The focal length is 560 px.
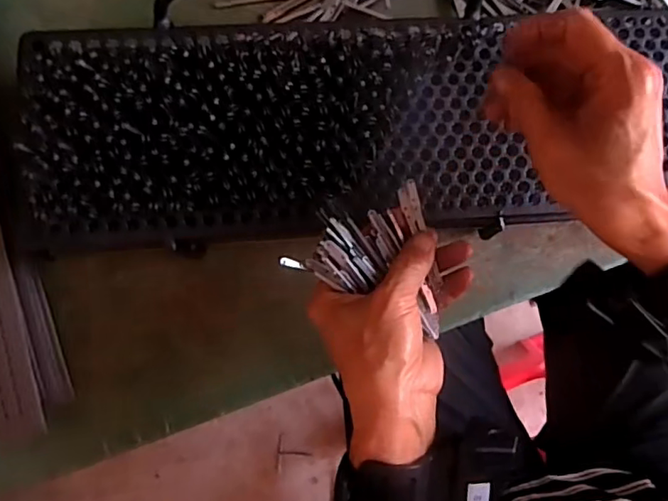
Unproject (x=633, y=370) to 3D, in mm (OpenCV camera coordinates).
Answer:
(254, 102, 437)

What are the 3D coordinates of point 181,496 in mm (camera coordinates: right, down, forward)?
(-250, 421, 1024)

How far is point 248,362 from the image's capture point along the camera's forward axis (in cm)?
43.5

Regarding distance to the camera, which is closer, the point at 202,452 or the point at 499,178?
the point at 499,178

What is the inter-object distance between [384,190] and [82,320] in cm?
24.8

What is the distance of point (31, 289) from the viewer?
44.6 cm

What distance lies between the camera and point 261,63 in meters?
0.380

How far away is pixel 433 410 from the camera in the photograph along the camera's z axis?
1.015 ft

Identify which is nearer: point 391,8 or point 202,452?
point 391,8

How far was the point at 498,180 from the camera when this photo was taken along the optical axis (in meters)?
0.365

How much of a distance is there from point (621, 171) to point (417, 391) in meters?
0.155

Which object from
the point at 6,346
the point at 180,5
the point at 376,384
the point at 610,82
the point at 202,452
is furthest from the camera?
the point at 202,452

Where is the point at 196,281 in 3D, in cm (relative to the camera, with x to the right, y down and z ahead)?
(-9.8, 2.3, 44.7)

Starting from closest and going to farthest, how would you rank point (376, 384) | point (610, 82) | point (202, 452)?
point (610, 82)
point (376, 384)
point (202, 452)

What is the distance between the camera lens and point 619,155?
242 mm

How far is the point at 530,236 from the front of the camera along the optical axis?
427 millimetres

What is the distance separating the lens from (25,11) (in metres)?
0.486

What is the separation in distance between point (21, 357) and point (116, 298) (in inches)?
2.68

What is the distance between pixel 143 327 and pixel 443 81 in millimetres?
283

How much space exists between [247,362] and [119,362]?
0.093 metres

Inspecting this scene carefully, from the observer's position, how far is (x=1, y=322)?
43.1 centimetres

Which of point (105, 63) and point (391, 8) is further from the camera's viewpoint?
point (391, 8)

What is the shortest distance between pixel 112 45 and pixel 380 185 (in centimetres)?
20.1
